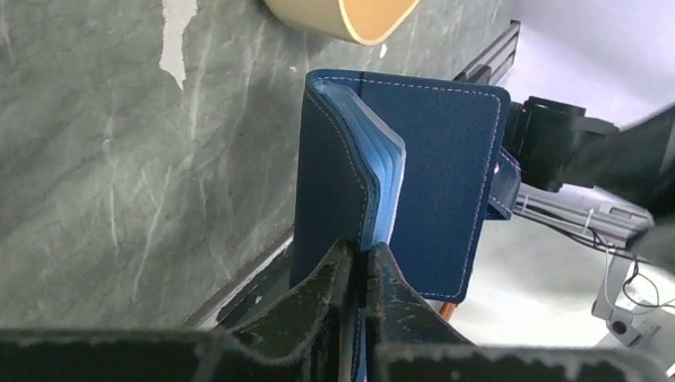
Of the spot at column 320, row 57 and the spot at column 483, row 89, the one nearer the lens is the spot at column 483, row 89.
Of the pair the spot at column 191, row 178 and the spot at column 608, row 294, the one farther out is the spot at column 608, row 294.
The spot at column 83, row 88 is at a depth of 15cm.
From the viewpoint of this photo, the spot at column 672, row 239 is 17cm away.
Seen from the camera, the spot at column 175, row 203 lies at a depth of 20cm.
